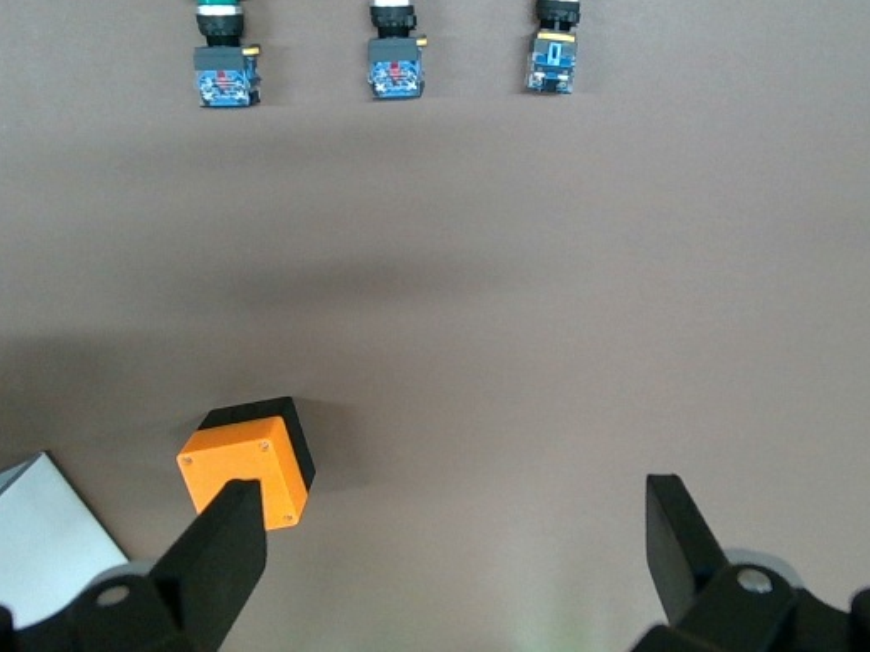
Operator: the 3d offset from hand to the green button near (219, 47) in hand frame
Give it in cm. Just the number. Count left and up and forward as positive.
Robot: +16.9, +16.2, +28.2
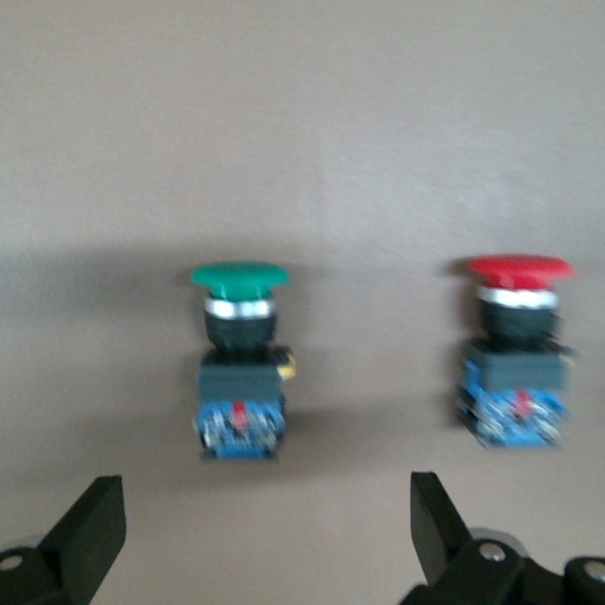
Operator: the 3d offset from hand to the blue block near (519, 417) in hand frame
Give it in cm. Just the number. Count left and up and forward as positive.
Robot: -10.1, +1.0, +3.3
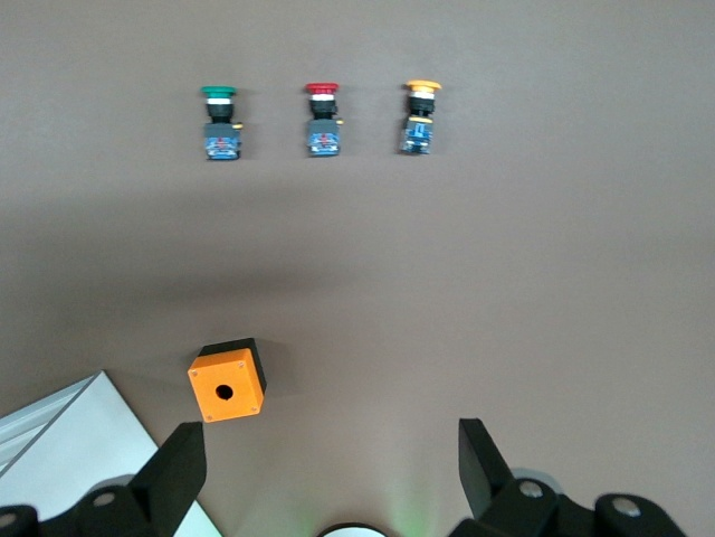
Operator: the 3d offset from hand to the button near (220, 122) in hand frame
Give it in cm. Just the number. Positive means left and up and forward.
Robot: +14.0, +18.6, +33.8
